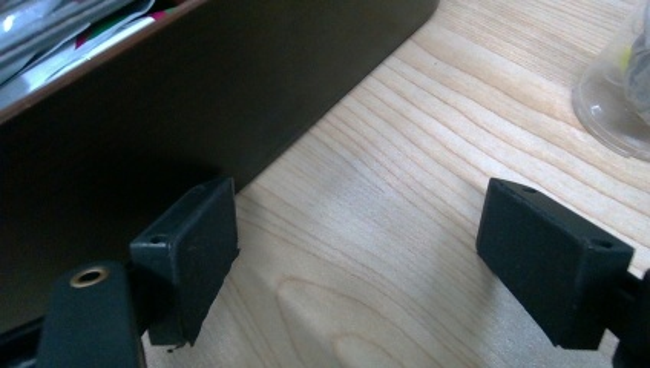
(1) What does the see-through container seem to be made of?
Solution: It seems to be made of clear plastic or glass.
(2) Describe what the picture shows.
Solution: Two black gripper fingers are held over a light wood-grain surface, with a dark open box holding shiny packets on the left and part of a clear container at the upper right.
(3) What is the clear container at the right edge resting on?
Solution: The light wood-grain surface
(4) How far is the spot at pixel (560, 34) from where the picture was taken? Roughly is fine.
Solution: 6 inches
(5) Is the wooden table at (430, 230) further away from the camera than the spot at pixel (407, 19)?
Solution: No
